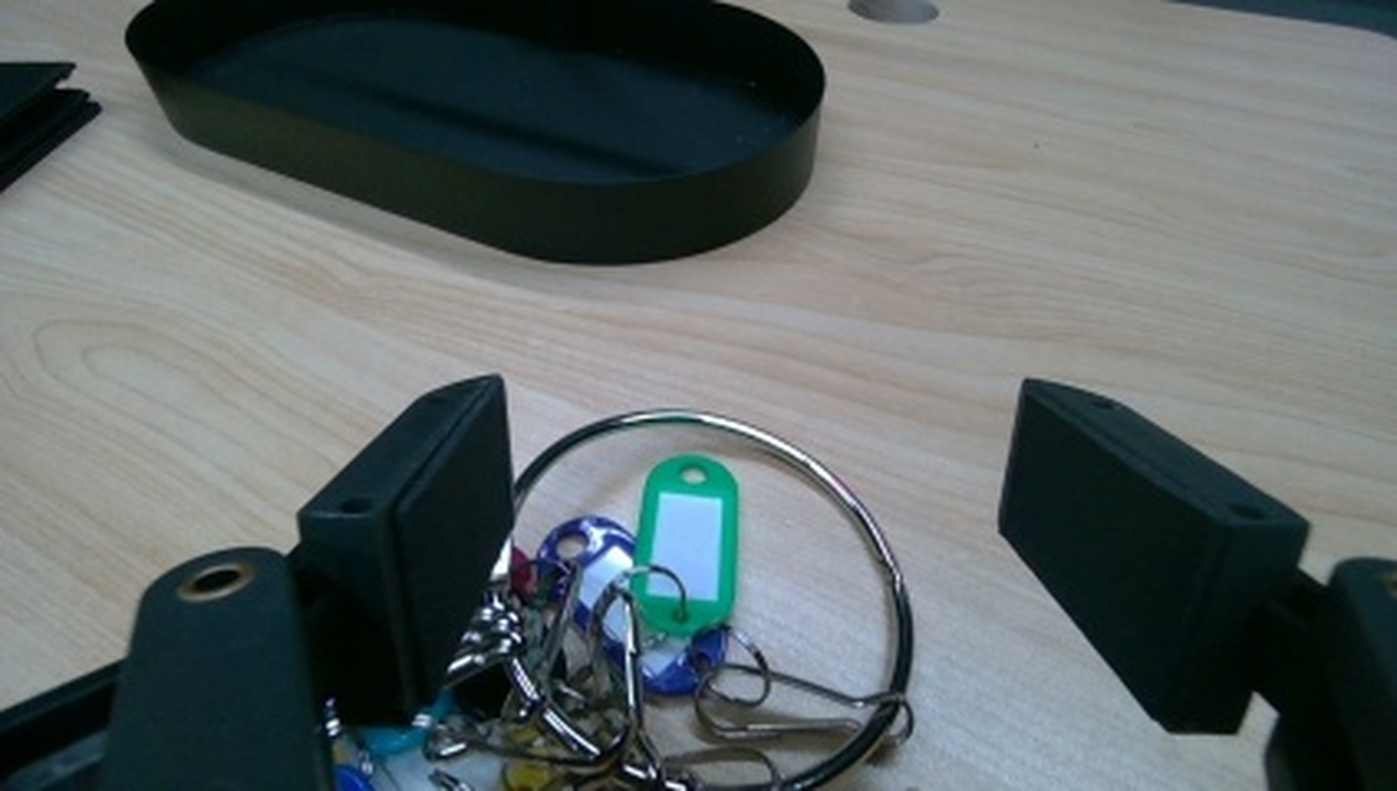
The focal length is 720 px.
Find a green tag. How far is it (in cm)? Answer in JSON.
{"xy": [686, 535], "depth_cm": 15.4}
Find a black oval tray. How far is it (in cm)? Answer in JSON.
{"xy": [584, 130], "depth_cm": 28.9}
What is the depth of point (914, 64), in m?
0.34
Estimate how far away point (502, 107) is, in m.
0.30
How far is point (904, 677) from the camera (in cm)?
13.2
